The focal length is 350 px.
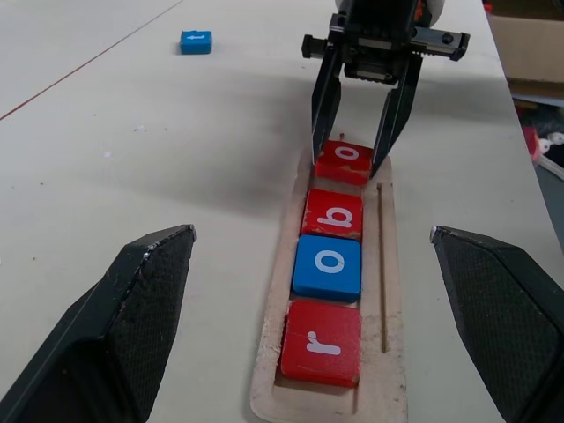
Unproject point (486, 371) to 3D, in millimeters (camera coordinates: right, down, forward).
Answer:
(45, 35, 75)

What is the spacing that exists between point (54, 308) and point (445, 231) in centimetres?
16.7

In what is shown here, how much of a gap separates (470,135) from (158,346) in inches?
10.47

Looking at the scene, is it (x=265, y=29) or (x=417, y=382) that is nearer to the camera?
(x=417, y=382)

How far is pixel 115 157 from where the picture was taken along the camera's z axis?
233 millimetres

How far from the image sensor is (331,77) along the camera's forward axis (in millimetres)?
209

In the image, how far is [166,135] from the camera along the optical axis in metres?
0.252

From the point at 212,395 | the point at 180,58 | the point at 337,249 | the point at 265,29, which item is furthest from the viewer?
the point at 265,29

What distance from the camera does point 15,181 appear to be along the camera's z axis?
0.213m

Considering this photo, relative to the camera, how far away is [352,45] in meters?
0.208

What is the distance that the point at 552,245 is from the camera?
0.603ft

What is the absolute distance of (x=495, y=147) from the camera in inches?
9.80

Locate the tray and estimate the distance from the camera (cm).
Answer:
[387, 265], 17.1 cm

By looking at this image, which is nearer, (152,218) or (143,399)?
(143,399)

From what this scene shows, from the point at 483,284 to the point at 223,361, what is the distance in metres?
0.106

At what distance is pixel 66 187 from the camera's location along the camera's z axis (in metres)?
0.212

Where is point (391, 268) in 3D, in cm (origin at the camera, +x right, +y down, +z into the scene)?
(5.4, 2.7, 17.0)

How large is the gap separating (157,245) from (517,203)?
21.3 cm
